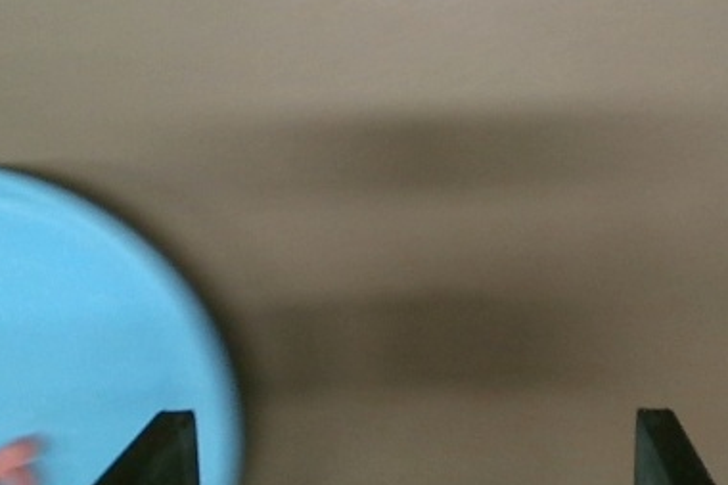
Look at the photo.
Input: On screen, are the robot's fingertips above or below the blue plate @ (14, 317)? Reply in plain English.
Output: In the image, the robot's fingertips are below the blue plate @ (14, 317).
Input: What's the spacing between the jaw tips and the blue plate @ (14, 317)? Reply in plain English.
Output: 191 millimeters.
